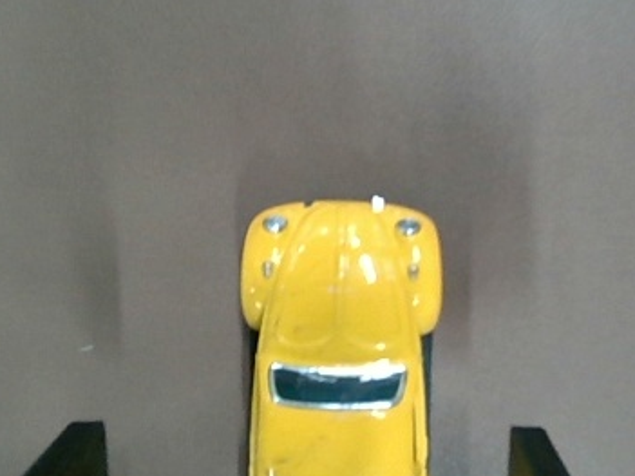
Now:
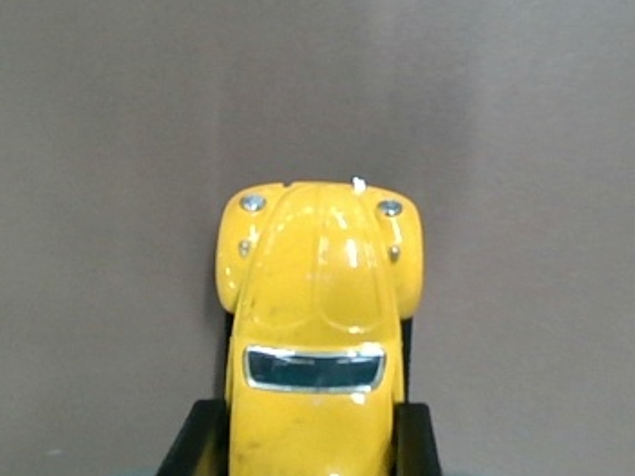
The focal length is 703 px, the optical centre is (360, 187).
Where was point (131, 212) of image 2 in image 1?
[139, 75]
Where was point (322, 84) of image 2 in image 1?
out of view
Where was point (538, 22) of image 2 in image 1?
out of view
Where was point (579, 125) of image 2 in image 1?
out of view
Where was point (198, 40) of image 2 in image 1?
out of view
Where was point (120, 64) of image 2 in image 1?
out of view
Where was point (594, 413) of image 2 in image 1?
out of view
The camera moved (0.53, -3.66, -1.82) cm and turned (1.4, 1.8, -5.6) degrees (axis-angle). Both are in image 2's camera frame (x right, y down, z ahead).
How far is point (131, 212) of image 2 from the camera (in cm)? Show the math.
In image 1: (139, 75)
Lens distortion: small
With the camera's turn undone = (139, 75) rotated by (-1.4, -1.8, 5.6) degrees = (127, 69)
Parallax in y = 69 − 212 = -143 px
Pixels from centre = 69 − 187 = -118 px
Depth = (focal length × move down − pixels from centre × move ahead) ÷ parallax = (703 × (-3.66) − (-118) × (-1.82)) ÷ (-143) = (-2572.98 − 214.76) ÷ (-143) = -2787.74 ÷ (-143) = 19.5 cm
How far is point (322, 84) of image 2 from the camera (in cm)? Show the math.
In image 1: out of view, so can't triangulate
Depth by eye ≈ 19.4 cm
